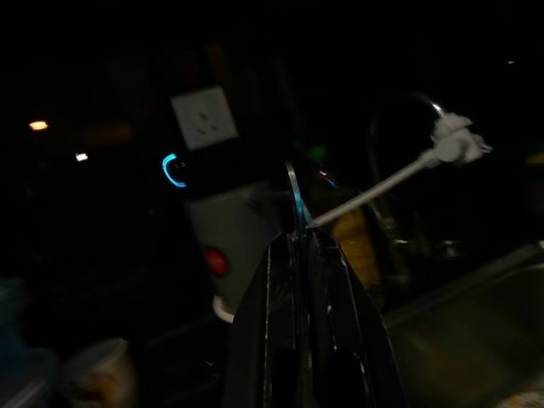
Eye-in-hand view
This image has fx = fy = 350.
Is the distance from the camera to the spot at pixel (452, 128) greater than the distance to the spot at pixel (262, 265)? Return a boolean. Answer: True
Is the distance from the camera to the spot at pixel (101, 292) greater than the distance to the spot at pixel (373, 308)? Return a boolean. Answer: True
Is the distance from the camera to the spot at pixel (348, 289) greater than the distance to the spot at pixel (196, 93)? Return a boolean. Answer: False
Does the spot at pixel (270, 292) lie beyond 10 cm of the camera? Return a boolean. Answer: False
Could you tell me how far apart the spot at pixel (452, 128) and the spot at pixel (196, 93) really are? (Unit: cm) Answer: approx 36.9 cm
